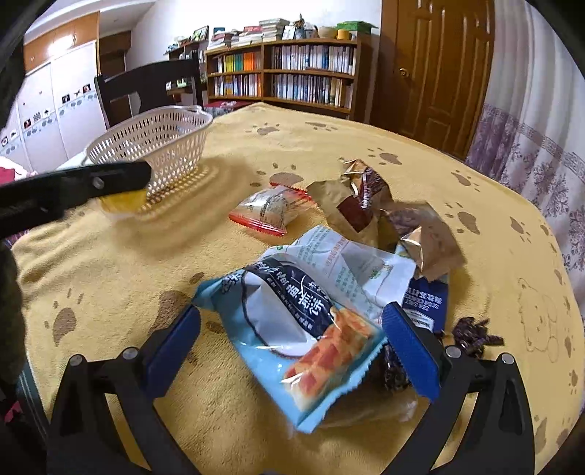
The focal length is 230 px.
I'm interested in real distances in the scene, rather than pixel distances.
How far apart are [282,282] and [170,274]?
11.0 cm

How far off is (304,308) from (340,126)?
0.432 metres

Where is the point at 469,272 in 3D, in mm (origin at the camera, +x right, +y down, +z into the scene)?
(183, 33, 176)

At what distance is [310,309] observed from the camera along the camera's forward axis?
0.116 metres

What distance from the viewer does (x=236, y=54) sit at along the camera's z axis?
1.542 m

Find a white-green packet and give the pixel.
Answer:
[351,263]

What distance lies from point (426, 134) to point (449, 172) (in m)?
1.319

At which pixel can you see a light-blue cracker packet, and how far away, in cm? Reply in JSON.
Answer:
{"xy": [311, 340], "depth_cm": 10.7}

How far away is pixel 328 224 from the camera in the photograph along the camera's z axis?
0.201m

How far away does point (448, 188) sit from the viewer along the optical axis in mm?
285

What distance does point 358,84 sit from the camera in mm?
1200

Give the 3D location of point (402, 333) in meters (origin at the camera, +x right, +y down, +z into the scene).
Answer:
(0.050, 0.041, 0.085)

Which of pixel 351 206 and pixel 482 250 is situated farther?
pixel 482 250

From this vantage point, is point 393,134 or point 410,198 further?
point 393,134

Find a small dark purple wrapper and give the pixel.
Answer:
(472, 336)

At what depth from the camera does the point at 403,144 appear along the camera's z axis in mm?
390

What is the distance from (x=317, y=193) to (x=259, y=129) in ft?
0.896

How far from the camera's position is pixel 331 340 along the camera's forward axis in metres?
0.104

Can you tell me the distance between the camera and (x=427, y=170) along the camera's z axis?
1.042 feet
